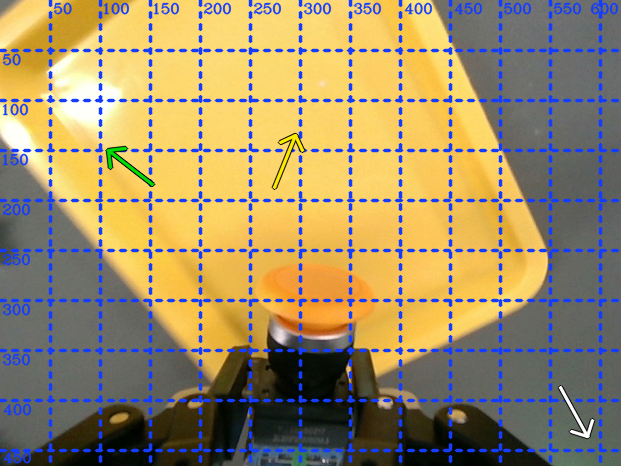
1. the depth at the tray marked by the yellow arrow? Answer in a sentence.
The camera sees the tray marked by the yellow arrow at a depth of 28.3 cm.
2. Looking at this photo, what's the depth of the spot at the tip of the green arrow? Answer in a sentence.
The scene depth at the spot at the tip of the green arrow is 29.2 cm.
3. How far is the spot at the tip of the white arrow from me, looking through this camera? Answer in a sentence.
The spot at the tip of the white arrow has a depth from the camera of 37.1 cm.
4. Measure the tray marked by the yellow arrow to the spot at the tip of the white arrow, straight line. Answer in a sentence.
distance from the tray marked by the yellow arrow to the spot at the tip of the white arrow is roughly 38.0 cm
